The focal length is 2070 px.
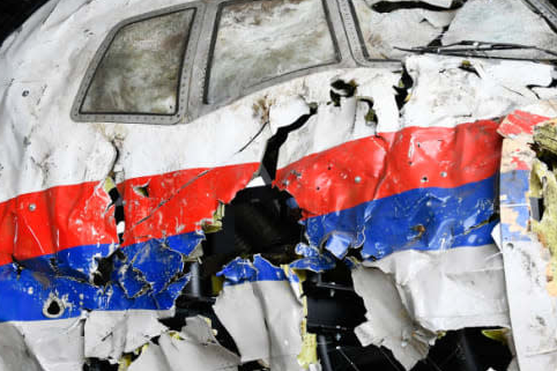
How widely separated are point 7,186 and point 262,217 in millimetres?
1406

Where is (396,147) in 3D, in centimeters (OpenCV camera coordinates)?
(57, -18, 988)

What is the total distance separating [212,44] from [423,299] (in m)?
2.80

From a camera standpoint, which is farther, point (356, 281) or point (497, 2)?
point (497, 2)

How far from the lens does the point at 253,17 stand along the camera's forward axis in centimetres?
1171

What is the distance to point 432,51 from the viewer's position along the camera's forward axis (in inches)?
444

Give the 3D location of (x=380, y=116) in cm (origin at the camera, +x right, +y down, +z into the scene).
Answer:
(50, -34, 1014)

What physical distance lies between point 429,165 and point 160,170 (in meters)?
1.59

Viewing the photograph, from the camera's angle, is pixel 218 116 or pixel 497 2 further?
pixel 497 2

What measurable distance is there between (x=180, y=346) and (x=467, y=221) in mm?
1637

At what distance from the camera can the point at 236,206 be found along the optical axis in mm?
10386

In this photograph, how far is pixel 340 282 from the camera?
9857mm

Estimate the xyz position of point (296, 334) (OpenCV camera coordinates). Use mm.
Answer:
(84, 699, 9711)

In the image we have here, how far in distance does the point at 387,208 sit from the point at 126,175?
171 cm

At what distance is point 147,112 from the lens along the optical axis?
1115 cm

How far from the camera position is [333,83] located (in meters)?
10.6

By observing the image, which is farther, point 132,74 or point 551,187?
point 132,74

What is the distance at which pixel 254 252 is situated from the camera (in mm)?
10888

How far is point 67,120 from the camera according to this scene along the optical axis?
1140 centimetres

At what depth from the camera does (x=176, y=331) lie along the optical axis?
10159 mm

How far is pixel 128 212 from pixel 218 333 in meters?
0.92
